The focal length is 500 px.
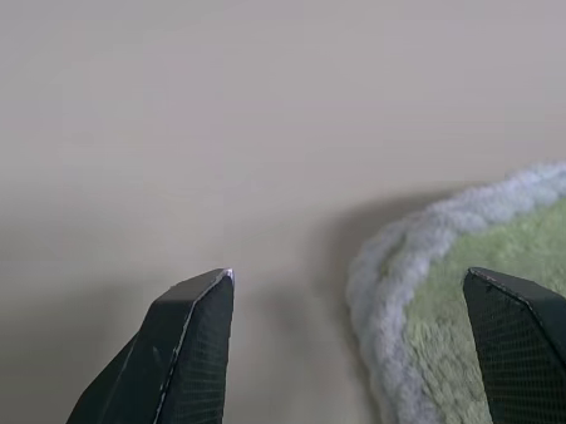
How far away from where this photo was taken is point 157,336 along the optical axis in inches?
2.75

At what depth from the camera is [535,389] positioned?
0.229ft

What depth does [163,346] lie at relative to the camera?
0.223ft

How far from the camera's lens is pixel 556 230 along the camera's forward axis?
158 mm

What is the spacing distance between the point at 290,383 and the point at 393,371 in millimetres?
28

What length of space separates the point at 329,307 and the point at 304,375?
22mm

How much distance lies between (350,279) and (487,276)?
0.188 feet

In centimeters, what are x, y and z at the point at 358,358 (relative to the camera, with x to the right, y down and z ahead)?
(2.1, 4.0, 13.3)

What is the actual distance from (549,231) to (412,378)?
7.1 centimetres

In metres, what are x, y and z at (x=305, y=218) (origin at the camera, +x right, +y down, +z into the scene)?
(0.007, 0.002, 0.160)

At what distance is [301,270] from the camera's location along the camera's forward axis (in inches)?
5.85

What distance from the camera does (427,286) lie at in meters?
0.143

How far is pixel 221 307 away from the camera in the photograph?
92 millimetres

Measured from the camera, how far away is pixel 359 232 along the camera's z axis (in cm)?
15.7

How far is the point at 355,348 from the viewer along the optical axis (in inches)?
5.28

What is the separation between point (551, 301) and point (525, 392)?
15 millimetres

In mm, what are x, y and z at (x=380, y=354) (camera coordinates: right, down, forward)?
(27, 39, 131)
